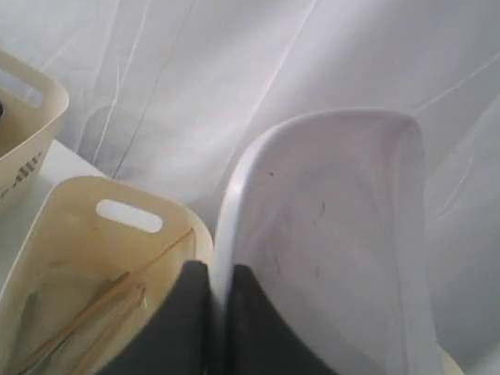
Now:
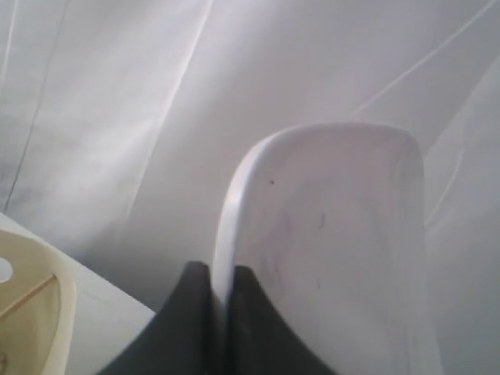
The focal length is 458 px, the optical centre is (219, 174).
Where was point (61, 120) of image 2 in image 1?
[166, 116]
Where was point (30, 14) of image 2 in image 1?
[151, 35]
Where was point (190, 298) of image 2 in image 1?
on the gripper
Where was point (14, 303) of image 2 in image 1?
[162, 247]
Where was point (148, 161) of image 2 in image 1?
[234, 152]
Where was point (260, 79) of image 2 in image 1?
[330, 96]
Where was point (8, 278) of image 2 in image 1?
[158, 230]
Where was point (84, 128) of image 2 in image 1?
[184, 124]
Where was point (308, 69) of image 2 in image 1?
[369, 91]
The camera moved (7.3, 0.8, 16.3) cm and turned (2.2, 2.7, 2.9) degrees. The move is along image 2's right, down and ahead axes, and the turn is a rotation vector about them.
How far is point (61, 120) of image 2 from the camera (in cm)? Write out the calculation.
Match in image 1: (166, 116)
Lens distortion: small
With the camera's turn undone = (166, 116) rotated by (-2.2, -2.7, -2.9) degrees = (142, 137)
Parallax in x = 142 - 61 = 81 px
Pixels from centre = 142 - 219 = -77 px
Depth = (focal length * move right - pixels from centre * move ahead) / parallax = (458 * 7.3 - (-77) * 16.3) / 81 = (3343.4 - (-1255.1)) / 81 = 4598.5 / 81 = 56.8 cm
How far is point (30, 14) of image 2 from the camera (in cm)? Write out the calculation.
Match in image 1: (151, 35)
Lens distortion: small
With the camera's turn undone = (151, 35) rotated by (-2.2, -2.7, -2.9) degrees = (123, 57)
Parallax in x = 123 - 30 = 93 px
Pixels from centre = 123 - 219 = -96 px
Depth = (focal length * move right - pixels from centre * move ahead) / parallax = (458 * 7.3 - (-96) * 16.3) / 93 = (3343.4 - (-1564.8)) / 93 = 4908.2 / 93 = 52.8 cm
